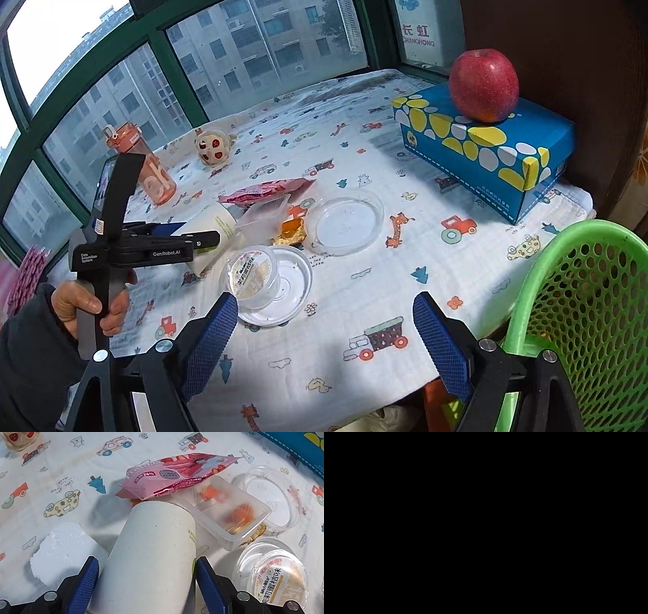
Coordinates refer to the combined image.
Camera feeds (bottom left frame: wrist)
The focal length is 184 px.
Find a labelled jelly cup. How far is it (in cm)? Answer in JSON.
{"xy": [274, 576], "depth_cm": 11.4}
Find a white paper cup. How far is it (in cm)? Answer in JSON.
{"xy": [152, 573], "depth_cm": 9.4}
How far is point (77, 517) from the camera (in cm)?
19.0
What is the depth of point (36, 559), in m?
0.138
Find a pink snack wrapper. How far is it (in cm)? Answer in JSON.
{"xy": [176, 475], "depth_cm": 17.5}
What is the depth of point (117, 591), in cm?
8.9
